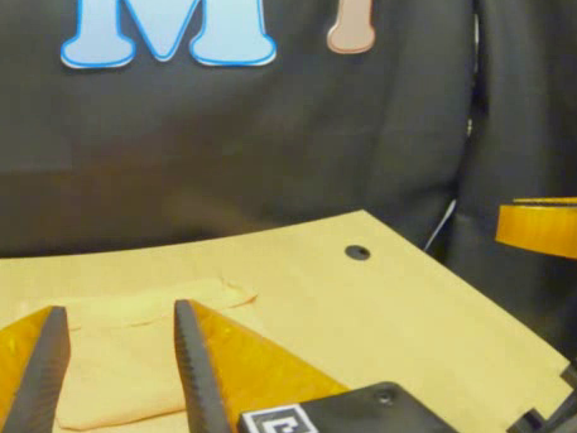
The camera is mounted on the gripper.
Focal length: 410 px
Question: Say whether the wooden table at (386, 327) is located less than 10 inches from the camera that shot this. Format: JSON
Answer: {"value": false}

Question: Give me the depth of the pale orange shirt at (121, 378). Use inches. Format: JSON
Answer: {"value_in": 18.7}

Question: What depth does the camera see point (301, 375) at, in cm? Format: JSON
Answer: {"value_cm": 10.9}

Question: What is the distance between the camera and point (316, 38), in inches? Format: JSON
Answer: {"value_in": 30.1}

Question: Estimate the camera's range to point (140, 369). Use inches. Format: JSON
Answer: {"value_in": 19.7}

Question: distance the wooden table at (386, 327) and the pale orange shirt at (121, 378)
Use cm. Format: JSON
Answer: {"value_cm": 44.5}

